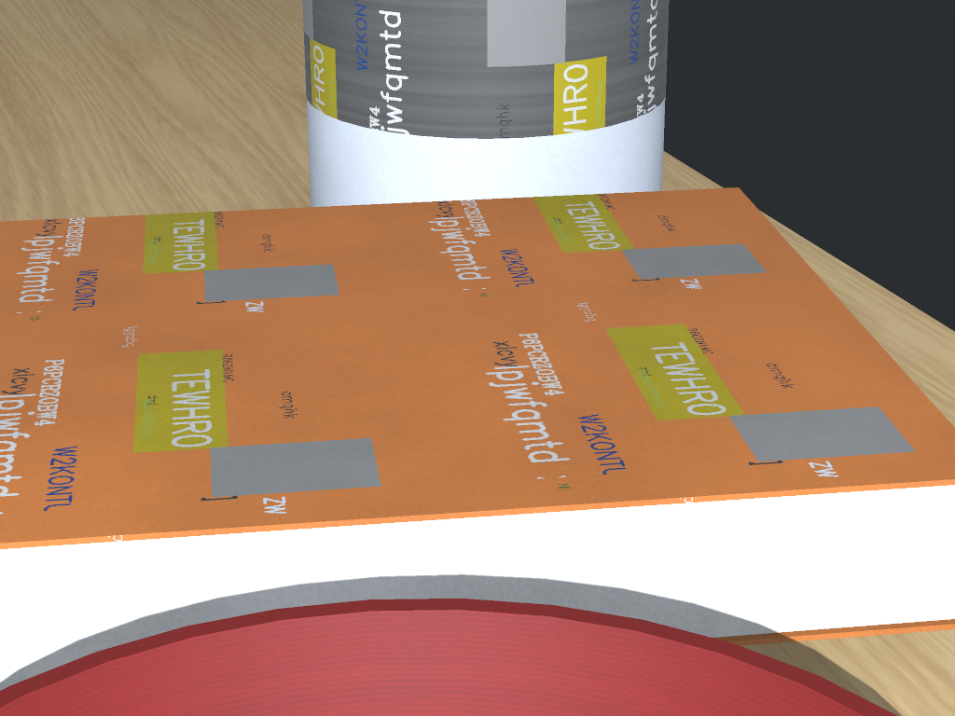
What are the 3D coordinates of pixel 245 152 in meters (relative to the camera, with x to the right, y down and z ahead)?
(-0.068, -0.060, 0.568)

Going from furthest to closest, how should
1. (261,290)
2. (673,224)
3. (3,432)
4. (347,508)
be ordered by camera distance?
(673,224)
(261,290)
(3,432)
(347,508)

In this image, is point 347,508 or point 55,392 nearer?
point 347,508

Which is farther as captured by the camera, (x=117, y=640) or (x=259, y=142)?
(x=259, y=142)

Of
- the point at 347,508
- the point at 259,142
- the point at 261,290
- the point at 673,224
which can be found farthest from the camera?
the point at 259,142

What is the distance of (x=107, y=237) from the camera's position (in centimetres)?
41.2

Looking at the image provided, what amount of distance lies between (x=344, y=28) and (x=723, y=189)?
0.094 metres

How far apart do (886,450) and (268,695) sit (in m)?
0.117

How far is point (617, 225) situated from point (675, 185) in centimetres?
12.1

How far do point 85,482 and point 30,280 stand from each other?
0.097 m

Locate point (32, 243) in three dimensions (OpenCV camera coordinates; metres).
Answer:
(-0.094, -0.024, 0.409)

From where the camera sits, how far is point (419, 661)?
0.818 ft

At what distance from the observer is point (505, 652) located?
0.249 metres

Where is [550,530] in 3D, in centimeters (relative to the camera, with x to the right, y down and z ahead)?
(1.1, 2.6, 29.7)

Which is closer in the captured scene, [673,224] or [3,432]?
[3,432]

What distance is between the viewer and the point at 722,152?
1.186 m

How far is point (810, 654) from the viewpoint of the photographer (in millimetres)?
306

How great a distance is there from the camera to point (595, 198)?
0.437 metres

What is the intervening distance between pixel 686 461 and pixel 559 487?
23 mm

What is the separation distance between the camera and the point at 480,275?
1.278 ft

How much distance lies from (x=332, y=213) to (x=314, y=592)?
148 millimetres

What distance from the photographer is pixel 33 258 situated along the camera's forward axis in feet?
1.312

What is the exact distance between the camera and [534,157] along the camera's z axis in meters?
0.438
